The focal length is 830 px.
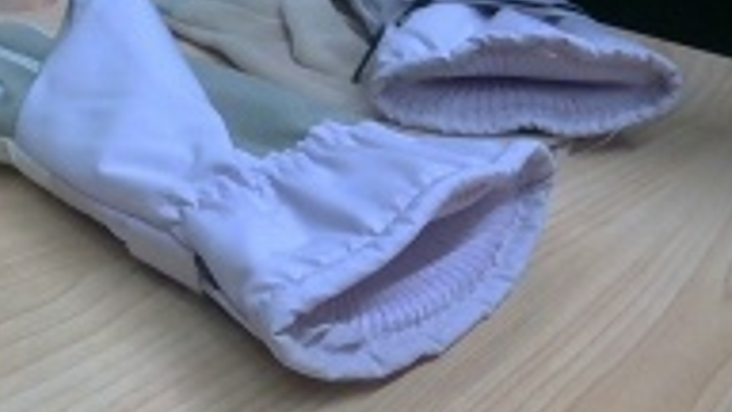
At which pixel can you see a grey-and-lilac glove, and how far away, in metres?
(226, 154), 0.228 metres

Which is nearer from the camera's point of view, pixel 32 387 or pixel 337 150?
pixel 32 387

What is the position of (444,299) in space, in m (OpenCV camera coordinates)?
(0.019, 0.024, 0.213)

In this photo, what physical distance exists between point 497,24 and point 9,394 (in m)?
0.22

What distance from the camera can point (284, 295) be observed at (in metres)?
0.18

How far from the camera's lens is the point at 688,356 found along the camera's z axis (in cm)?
22.8

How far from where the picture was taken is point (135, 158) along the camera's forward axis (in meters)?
0.23

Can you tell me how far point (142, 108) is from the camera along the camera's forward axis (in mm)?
240

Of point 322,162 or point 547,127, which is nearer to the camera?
point 322,162

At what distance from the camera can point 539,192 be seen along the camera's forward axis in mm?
230

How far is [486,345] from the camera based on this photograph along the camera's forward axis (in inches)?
8.72

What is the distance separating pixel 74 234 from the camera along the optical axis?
0.24 metres

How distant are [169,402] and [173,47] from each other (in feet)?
0.42

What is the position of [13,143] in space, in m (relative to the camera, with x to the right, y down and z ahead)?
(-0.110, -0.020, 0.249)

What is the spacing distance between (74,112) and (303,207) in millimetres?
86

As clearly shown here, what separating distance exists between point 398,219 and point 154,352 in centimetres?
6.9

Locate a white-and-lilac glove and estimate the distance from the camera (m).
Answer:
[493, 55], 0.313 m

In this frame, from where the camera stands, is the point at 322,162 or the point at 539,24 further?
the point at 539,24

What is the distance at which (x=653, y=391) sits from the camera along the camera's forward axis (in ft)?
0.70
